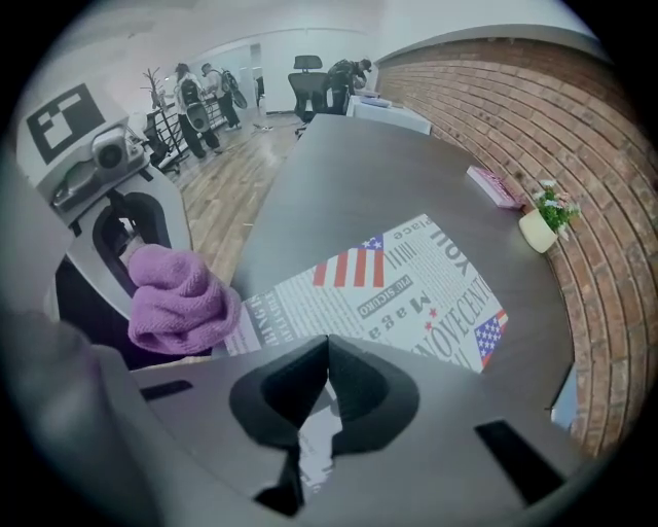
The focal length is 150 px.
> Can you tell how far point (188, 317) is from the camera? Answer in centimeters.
6.0 cm
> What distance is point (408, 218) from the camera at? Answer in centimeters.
22.2 cm
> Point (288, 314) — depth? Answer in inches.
4.5 in
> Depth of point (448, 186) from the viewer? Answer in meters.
0.292 m
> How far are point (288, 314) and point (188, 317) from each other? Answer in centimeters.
6.8 cm
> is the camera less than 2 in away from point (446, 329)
no
